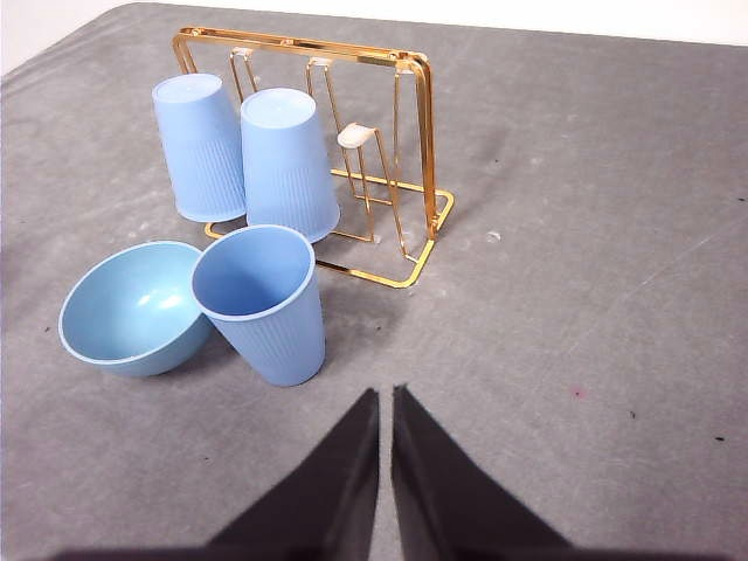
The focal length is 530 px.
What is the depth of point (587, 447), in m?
0.347
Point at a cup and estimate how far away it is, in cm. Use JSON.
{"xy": [195, 116], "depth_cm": 41.8}
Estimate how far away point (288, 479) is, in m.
0.082
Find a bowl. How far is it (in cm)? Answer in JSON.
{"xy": [133, 320], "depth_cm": 44.5}
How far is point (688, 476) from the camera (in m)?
0.327
